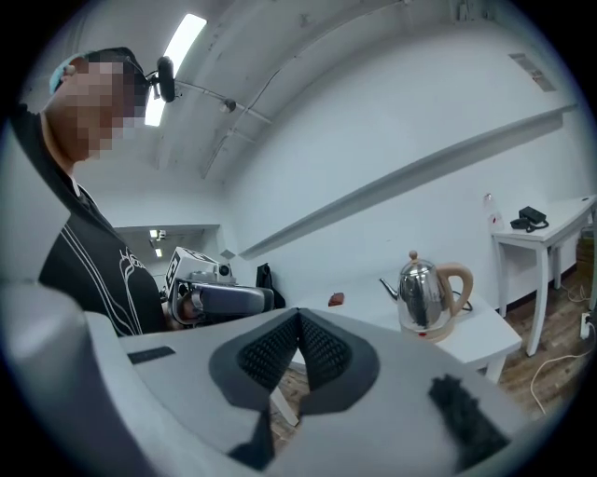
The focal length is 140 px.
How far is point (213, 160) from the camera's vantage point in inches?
78.95

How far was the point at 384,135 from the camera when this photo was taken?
886mm

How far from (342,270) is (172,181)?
295.2 centimetres

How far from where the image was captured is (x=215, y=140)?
5.998 feet

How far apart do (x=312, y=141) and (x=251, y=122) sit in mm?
1077

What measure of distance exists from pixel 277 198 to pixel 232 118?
139.3cm

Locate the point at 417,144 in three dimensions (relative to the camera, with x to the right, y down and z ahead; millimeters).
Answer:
(876, -688, 749)

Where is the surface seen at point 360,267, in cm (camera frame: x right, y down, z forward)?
(57.0, 28.6, 123.9)

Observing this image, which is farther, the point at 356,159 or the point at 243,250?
the point at 243,250

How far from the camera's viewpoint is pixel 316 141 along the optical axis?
1275 mm

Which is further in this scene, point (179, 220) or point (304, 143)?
point (179, 220)

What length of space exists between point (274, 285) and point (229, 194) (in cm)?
182.2

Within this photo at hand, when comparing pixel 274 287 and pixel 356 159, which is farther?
pixel 274 287

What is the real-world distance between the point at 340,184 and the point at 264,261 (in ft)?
4.945

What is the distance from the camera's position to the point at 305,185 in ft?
4.577

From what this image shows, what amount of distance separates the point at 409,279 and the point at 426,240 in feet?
3.077

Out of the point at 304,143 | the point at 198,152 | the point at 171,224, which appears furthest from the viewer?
the point at 198,152

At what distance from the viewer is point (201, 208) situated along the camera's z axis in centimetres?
212.8

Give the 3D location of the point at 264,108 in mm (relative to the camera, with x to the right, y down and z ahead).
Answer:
(-469, -1731, 1470)

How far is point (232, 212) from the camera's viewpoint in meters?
2.347

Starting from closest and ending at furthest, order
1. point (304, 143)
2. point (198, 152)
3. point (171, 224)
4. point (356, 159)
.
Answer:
point (356, 159), point (304, 143), point (171, 224), point (198, 152)

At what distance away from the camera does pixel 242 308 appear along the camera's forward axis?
136 mm

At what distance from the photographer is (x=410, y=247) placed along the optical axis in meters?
0.970
